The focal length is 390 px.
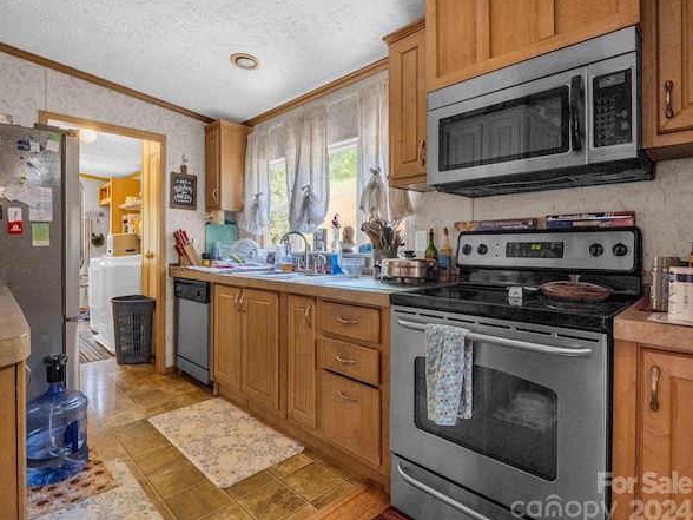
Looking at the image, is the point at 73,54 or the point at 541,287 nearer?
the point at 541,287

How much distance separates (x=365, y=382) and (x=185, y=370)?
6.92 feet

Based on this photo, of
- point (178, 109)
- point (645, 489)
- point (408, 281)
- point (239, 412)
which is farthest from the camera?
point (178, 109)

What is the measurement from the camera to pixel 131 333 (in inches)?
142

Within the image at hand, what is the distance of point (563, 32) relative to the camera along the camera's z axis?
1.42 m

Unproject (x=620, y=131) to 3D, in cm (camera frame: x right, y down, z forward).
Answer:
(92, -43, 131)

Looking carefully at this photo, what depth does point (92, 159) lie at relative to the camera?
5313 mm

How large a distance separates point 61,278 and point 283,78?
198 cm

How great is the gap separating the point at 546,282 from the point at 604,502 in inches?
34.6

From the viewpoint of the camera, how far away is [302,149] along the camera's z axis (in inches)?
121

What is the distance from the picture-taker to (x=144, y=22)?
7.56ft

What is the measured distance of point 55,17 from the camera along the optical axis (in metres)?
2.30

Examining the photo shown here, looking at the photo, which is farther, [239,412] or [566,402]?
[239,412]

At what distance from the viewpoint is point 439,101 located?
1774 mm

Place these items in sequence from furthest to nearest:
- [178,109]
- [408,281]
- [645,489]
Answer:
1. [178,109]
2. [408,281]
3. [645,489]

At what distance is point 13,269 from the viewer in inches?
74.5

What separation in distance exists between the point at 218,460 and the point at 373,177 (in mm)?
1821

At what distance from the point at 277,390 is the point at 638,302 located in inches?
69.4

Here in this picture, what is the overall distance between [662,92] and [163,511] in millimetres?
2426

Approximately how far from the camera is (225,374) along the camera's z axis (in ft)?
8.79

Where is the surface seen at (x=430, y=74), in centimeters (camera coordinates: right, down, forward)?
(39, -86, 180)

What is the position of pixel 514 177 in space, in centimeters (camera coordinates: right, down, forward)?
(70, -34, 161)

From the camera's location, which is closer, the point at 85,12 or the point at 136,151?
the point at 85,12
